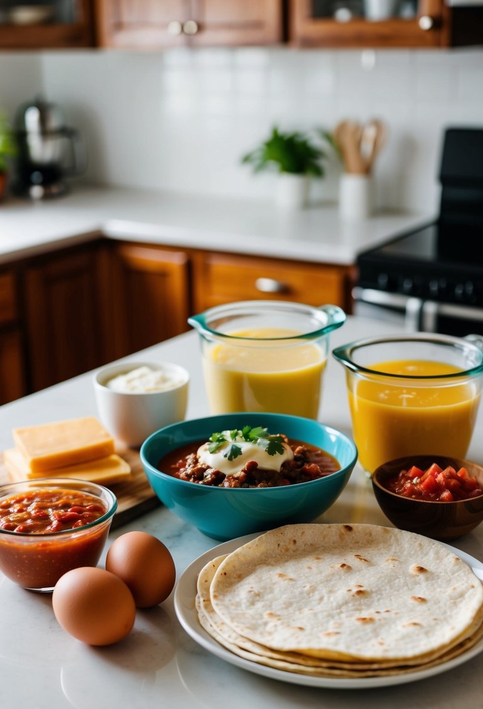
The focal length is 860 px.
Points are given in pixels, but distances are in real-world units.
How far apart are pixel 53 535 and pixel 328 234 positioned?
2.08 m

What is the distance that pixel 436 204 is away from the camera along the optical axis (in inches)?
125

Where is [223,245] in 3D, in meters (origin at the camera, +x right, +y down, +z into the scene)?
(-0.06, -0.36, 2.86)

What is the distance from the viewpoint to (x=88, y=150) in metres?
3.96

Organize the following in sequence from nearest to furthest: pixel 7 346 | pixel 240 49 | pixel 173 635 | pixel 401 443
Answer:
pixel 173 635 < pixel 401 443 < pixel 7 346 < pixel 240 49

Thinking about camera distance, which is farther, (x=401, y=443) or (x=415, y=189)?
(x=415, y=189)

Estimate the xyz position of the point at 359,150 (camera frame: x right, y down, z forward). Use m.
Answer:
(0.42, -0.73, 3.07)

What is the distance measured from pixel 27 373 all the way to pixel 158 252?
622 millimetres

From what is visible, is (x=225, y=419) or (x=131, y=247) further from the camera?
(x=131, y=247)

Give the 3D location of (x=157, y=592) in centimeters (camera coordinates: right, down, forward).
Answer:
(-9, 26, 93)

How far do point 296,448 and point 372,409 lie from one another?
14 cm

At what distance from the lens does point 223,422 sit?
123 cm

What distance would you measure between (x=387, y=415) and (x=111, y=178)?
299 centimetres

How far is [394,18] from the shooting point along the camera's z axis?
265cm

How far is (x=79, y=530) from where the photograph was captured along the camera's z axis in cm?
93

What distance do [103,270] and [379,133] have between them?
111 centimetres

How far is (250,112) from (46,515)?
2.72 metres

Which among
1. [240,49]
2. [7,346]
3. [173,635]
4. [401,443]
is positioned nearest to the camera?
[173,635]

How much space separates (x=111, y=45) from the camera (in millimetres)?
3238

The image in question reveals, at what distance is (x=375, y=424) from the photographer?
4.00ft

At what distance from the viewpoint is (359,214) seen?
10.2 feet

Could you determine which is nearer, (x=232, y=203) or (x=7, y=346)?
(x=7, y=346)

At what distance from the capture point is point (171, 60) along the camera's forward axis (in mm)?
3589
